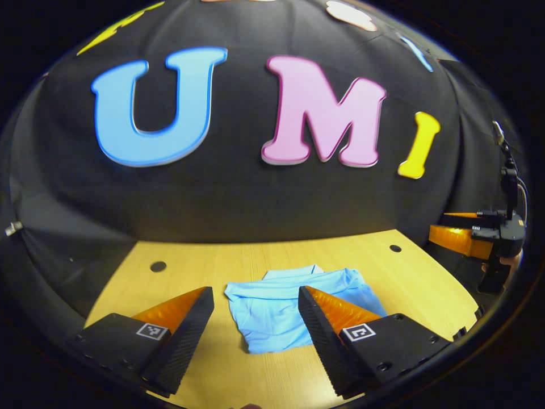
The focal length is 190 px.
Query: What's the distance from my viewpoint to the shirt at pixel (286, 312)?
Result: Close to 33.7 centimetres.
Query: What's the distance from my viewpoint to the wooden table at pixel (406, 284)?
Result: Close to 39.4 centimetres.
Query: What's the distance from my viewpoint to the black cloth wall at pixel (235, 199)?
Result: Close to 45.7 centimetres.
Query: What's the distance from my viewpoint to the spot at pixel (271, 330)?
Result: Close to 27.8 centimetres.
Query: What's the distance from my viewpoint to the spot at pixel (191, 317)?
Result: Close to 8.7 centimetres.
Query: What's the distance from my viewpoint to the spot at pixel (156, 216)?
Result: Close to 45.1 centimetres.
